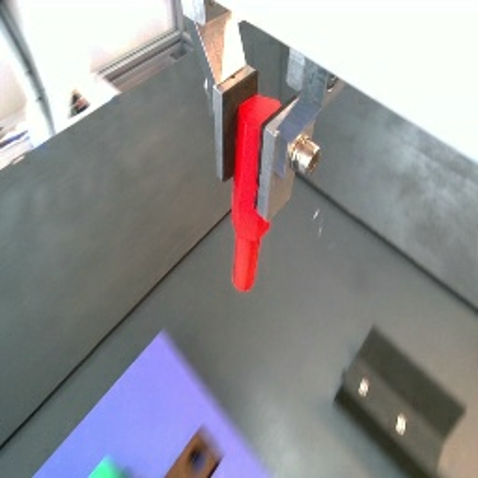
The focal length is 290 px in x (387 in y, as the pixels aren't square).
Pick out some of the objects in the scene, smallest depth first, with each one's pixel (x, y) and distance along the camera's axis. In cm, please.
1. purple board: [144, 421], 31.7 cm
2. black metal bracket: [398, 404], 37.0 cm

